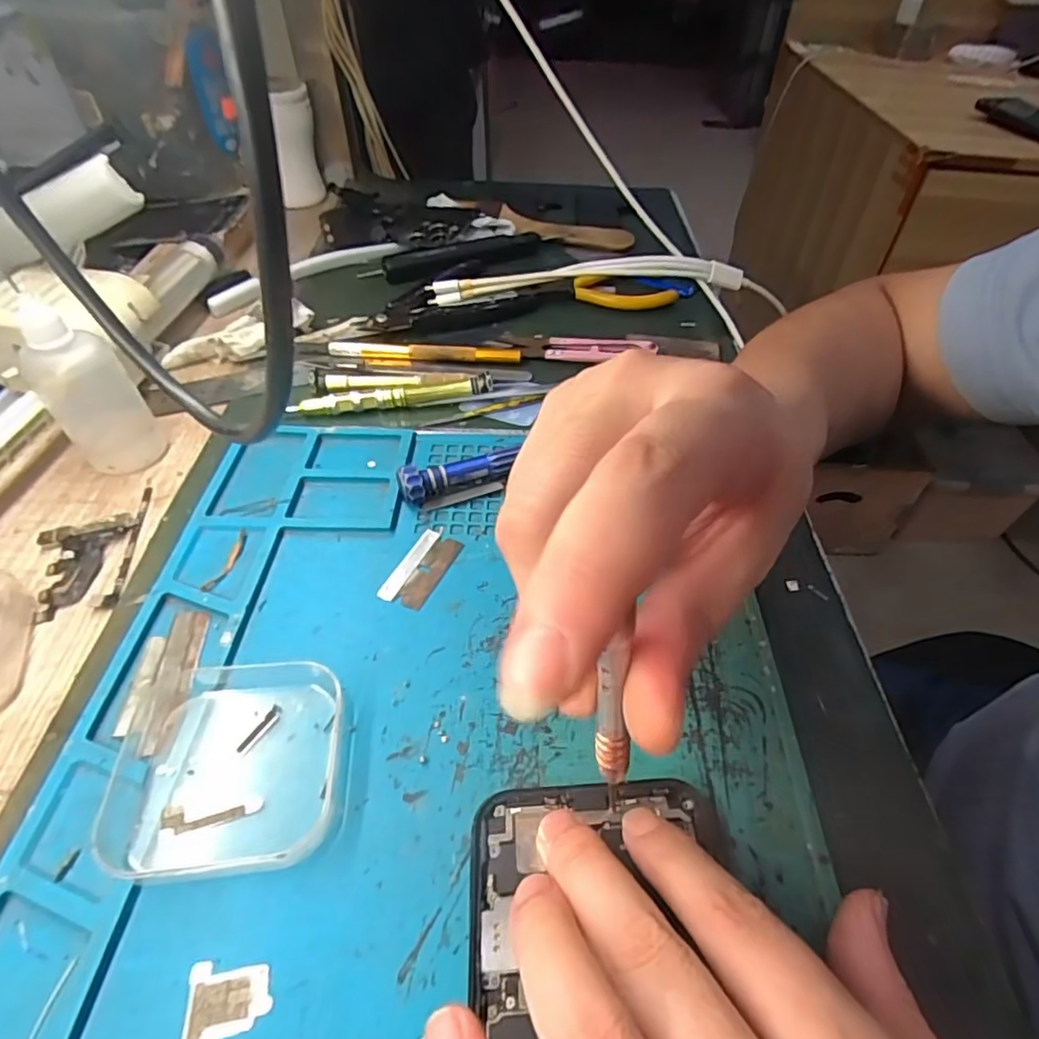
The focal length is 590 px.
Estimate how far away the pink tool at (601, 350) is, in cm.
36.8
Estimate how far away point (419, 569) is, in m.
0.252
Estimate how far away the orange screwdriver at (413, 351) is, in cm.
35.6
